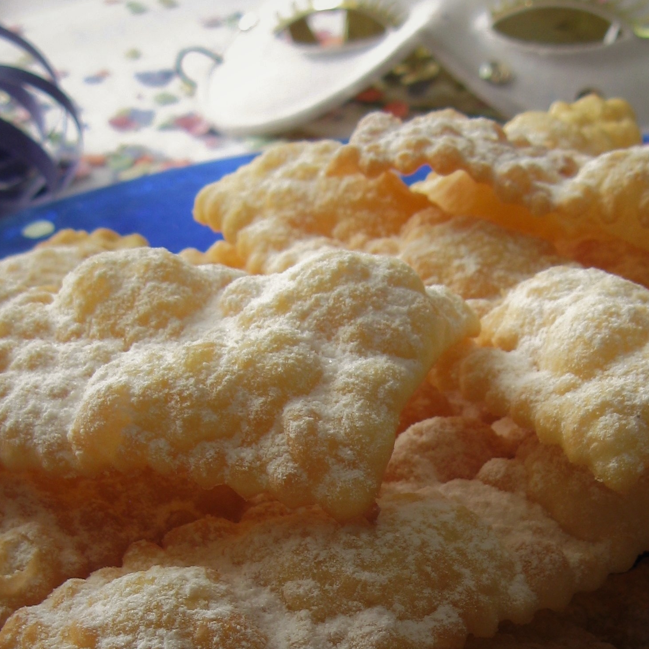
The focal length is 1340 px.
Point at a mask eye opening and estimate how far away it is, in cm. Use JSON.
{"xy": [559, 25], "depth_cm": 41.8}
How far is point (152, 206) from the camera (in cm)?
34.4
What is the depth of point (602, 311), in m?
0.239
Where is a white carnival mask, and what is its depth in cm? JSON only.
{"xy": [471, 37], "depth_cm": 40.3}
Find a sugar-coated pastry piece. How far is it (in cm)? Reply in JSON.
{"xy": [570, 180], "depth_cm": 26.8}
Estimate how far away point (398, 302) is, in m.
0.238
